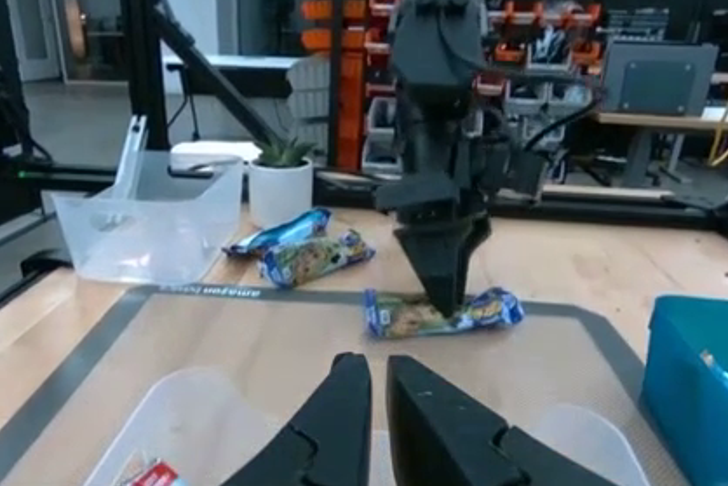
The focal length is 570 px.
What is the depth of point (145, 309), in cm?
48.9
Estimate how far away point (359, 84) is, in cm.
259.8
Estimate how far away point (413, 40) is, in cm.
40.1
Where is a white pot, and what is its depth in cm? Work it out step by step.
Location: (279, 187)
Edge pixels: (250, 195), (311, 193)
Size in pixels = sqrt((311 - 250)^2 + (195 - 193)^2) = 61 px
Physical size: about 7.2 cm
Depth = focal length * physical size / size in pixels = 570 * 7.2 / 61 = 67.3 cm
